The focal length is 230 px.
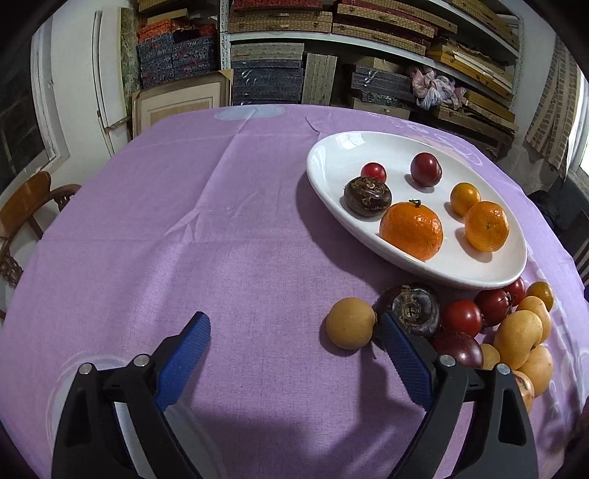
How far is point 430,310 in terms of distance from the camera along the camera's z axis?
11.6 cm

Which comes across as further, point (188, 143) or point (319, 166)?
point (188, 143)

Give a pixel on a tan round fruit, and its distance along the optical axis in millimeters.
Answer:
[350,323], 110 millimeters

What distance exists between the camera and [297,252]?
0.17 m

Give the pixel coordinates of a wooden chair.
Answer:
[26, 203]

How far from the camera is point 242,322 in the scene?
5.19 inches

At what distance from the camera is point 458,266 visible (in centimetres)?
15.7

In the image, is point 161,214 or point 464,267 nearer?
point 464,267

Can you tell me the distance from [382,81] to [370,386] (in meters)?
1.37

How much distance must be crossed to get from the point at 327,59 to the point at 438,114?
2.221 ft

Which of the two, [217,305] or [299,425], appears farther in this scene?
[217,305]

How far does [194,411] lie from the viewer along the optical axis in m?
0.09

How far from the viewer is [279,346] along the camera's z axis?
123mm

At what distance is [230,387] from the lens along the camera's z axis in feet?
0.34

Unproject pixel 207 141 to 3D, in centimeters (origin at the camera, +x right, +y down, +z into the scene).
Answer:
(-14.5, -17.9, 32.0)

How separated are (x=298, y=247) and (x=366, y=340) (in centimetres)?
8.9

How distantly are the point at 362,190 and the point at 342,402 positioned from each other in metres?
0.15

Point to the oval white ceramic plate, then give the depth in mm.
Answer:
[331, 166], 227 mm

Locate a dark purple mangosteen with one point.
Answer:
(416, 308)

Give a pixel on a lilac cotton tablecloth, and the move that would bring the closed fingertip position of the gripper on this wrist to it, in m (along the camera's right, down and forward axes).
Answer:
[239,236], offset (-0.045, -0.047, 0.049)

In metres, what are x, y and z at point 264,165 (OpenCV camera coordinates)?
(-0.038, -0.104, 0.260)

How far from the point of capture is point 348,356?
0.394 feet
